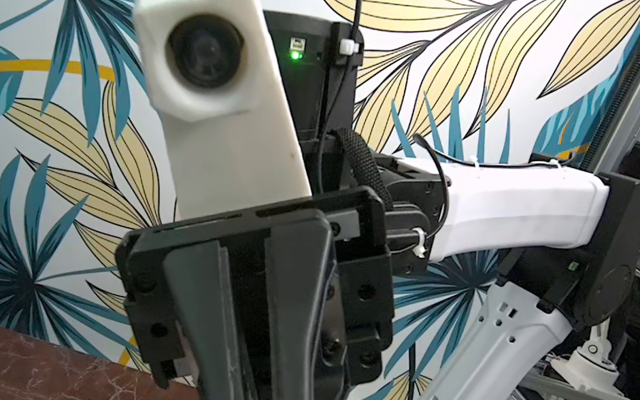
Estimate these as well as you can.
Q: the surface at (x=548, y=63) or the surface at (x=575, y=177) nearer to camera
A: The surface at (x=548, y=63) and the surface at (x=575, y=177) differ in depth, and the closer of them is the surface at (x=575, y=177).
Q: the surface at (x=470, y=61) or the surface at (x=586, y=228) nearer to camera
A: The surface at (x=470, y=61) and the surface at (x=586, y=228) differ in depth, and the closer of them is the surface at (x=586, y=228).
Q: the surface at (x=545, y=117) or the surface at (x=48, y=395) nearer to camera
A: The surface at (x=545, y=117) and the surface at (x=48, y=395) differ in depth, and the closer of them is the surface at (x=48, y=395).
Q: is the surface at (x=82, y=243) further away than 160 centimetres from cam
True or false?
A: false
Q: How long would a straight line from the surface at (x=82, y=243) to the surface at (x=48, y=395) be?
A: The distance from the surface at (x=82, y=243) to the surface at (x=48, y=395) is 22.1 centimetres.
